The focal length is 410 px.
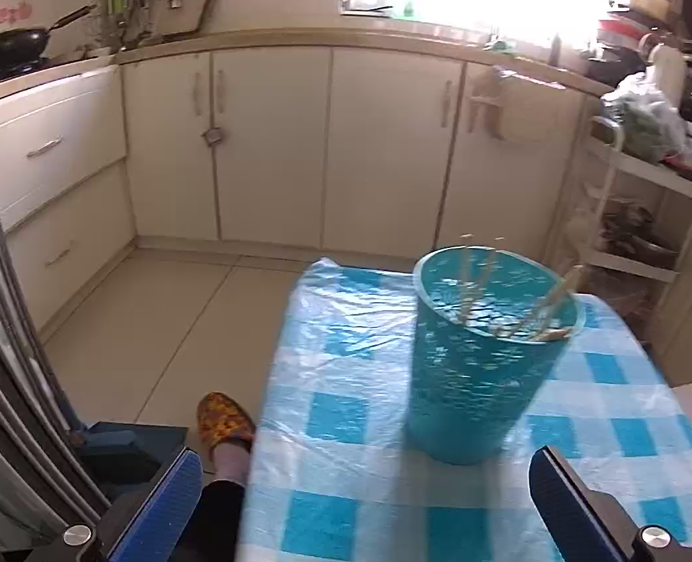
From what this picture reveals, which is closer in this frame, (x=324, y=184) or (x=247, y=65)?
(x=247, y=65)

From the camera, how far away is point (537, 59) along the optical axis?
1.360 meters

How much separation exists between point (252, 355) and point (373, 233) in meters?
0.564

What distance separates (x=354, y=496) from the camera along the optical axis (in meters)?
0.298

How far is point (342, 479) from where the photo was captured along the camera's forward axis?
311 millimetres

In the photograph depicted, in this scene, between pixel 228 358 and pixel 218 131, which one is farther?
pixel 218 131

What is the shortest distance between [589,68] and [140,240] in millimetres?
1929

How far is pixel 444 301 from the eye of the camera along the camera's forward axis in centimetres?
35.4

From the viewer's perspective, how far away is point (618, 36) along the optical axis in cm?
98.9

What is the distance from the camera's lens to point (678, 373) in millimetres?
876

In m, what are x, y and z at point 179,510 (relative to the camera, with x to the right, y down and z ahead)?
(-0.045, 0.058, 0.087)

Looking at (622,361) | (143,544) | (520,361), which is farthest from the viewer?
(622,361)

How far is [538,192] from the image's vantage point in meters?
1.143

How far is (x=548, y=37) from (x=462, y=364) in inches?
64.80

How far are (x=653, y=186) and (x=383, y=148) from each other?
0.882m

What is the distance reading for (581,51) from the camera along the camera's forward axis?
1.310 m

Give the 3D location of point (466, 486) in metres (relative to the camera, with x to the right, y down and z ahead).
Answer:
(0.105, 0.176, 0.308)

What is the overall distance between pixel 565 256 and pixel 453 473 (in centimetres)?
98.6

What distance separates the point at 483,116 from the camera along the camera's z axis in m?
1.052

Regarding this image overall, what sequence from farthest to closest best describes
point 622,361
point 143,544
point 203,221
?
1. point 203,221
2. point 622,361
3. point 143,544

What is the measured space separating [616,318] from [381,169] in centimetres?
84.0

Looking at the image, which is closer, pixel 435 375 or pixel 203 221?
pixel 435 375

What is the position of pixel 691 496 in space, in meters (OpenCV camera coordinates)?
(0.364, 0.210, 0.263)
